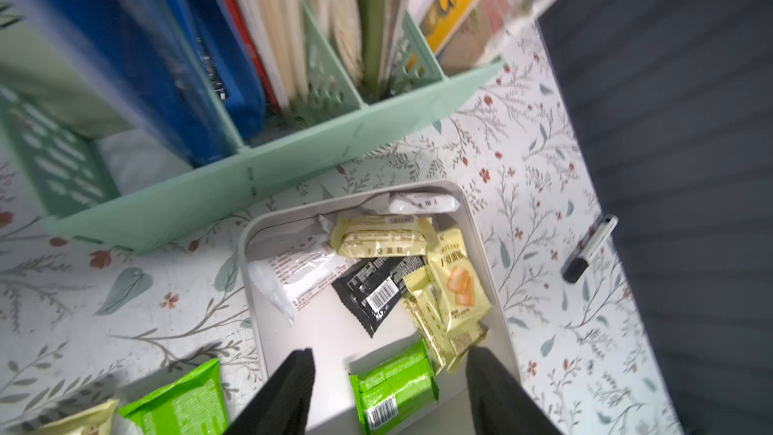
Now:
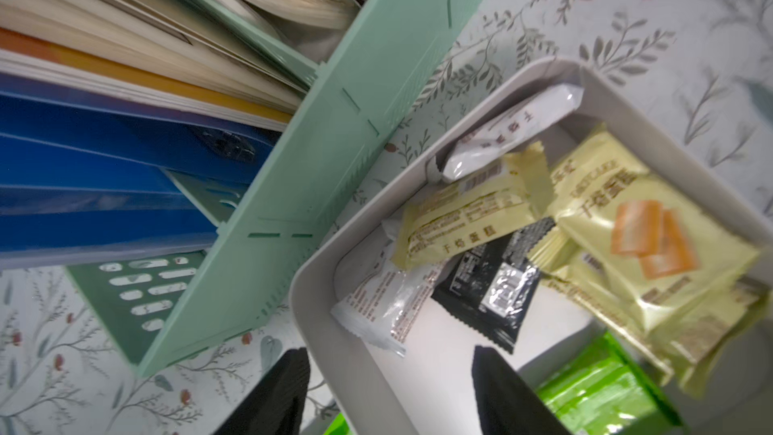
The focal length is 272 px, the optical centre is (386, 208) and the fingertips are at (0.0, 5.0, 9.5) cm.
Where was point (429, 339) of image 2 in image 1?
[318, 315]
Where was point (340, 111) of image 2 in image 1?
[348, 134]
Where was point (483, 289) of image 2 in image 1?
[370, 289]
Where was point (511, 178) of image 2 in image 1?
[419, 227]
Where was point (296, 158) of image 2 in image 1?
[312, 142]
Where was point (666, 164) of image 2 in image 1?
[475, 256]
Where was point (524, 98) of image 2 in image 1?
[434, 192]
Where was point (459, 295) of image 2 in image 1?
[352, 289]
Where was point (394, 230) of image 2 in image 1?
[328, 226]
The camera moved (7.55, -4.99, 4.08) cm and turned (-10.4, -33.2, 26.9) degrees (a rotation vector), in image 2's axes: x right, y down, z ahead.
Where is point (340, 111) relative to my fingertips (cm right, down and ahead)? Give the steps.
In image 1: (348, 134)
Lens distortion: small
Without the rotation = (348, 134) rotated by (10.4, 33.2, -26.9) degrees = (463, 62)
Disparity in x = 463 - 340 = 123 px
Pixels from centre = 463 - 386 = 77 px
Depth = (focal length × move right - pixels from centre × move ahead) / disparity = (272 × 7.55 - 77 × 4.08) / 123 = (2053.6 - 314.16) / 123 = 1739.44 / 123 = 14.1 cm
Right of the camera ≈ -2.4 cm
Down from the camera ≈ -4.7 cm
Offset = (right, down, depth) - fingertips = (-2.4, -4.7, 14.1) - (0.0, 5.0, 9.5) = (-2.4, -9.7, 4.6) cm
Between the fingers? no
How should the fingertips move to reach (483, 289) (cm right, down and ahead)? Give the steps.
In image 1: (370, 289)
Lens distortion: small
Without the rotation = (370, 289) rotated by (10.4, 33.2, -26.9) degrees = (568, 205)
Disparity in x = 568 - 483 = 85 px
Pixels from centre = 568 - 386 = 182 px
Depth = (focal length × move right - pixels from centre × move ahead) / disparity = (272 × 7.55 - 182 × 4.08) / 85 = (2053.6 - 742.56) / 85 = 1311.04 / 85 = 15.4 cm
Right of the camera ≈ 5.5 cm
Down from the camera ≈ 4.3 cm
Offset = (right, down, depth) - fingertips = (5.5, 4.3, 15.4) - (0.0, 5.0, 9.5) = (5.5, -0.7, 5.9) cm
Between the fingers? no
